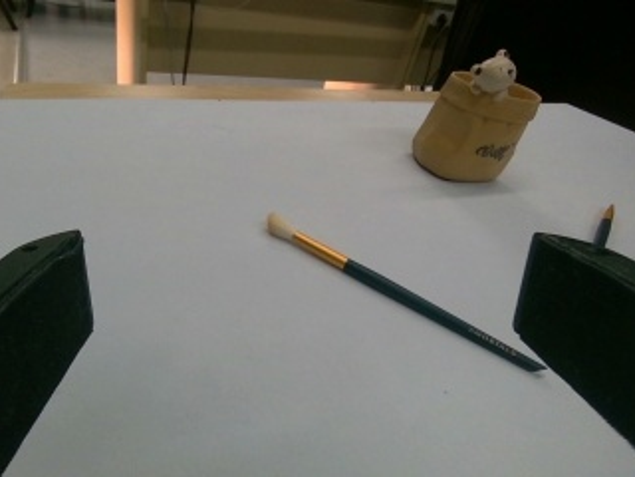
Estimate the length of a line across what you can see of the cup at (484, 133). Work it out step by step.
Physical size ≈ 7.5 cm
Endpoints: (435, 106), (513, 149)
Size in pixels = √((513 - 435)² + (149 - 106)²) = 89 px
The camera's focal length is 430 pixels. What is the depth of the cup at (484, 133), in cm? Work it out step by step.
Distance = focal length · physical size / size in pixels = 430 · 7.5 / 89 = 36.2 cm
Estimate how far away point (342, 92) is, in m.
0.594
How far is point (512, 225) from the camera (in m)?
0.332
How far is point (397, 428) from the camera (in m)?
0.176
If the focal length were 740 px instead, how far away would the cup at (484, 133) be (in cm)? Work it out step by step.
Distance = focal length · physical size / size in pixels = 740 · 7.5 / 89 = 62.4 cm
